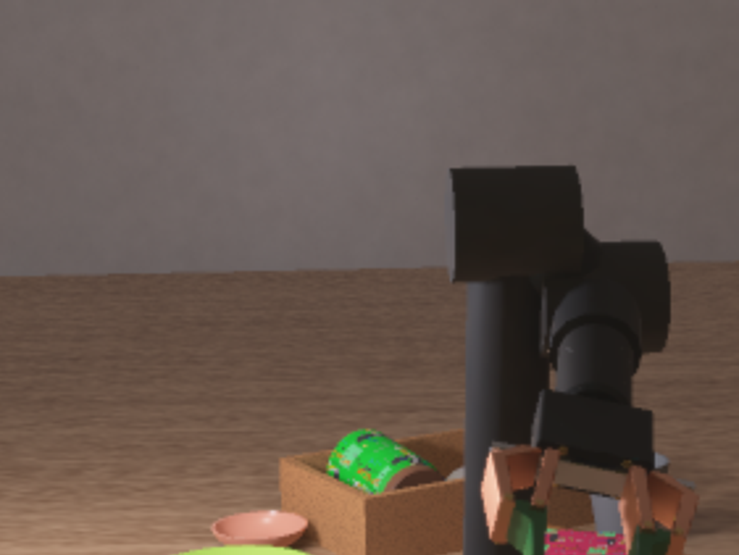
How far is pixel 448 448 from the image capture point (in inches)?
67.90

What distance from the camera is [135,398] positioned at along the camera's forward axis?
92.23 inches

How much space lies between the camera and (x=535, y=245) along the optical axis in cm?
87.2

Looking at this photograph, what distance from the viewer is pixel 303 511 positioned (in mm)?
1588

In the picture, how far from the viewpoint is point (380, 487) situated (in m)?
1.515

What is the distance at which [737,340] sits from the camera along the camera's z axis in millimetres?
2696

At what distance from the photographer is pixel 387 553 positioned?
147.8 cm

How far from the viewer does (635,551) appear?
0.689m

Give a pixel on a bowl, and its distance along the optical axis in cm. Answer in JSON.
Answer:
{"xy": [259, 527], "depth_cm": 159.6}
